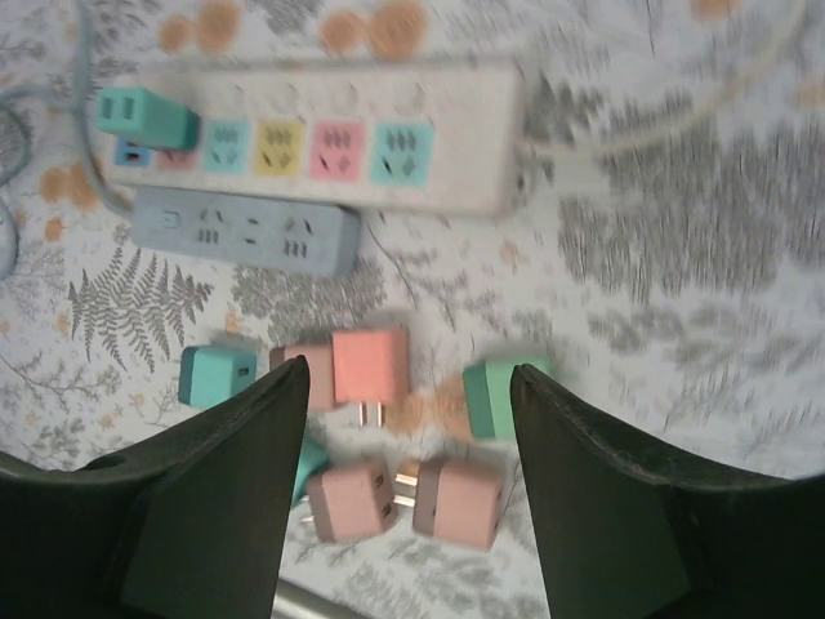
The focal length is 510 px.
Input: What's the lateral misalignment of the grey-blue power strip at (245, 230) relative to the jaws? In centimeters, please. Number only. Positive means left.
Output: 10.8
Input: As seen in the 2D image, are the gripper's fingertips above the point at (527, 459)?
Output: Yes.
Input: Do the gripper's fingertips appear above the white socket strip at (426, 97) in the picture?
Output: No.
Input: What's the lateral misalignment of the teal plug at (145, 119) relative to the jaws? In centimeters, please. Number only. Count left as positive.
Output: 15.9
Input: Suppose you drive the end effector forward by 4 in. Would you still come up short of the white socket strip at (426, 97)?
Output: Yes.
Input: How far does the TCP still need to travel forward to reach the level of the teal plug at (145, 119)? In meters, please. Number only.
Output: 0.194
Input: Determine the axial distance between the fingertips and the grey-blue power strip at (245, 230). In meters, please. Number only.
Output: 0.166
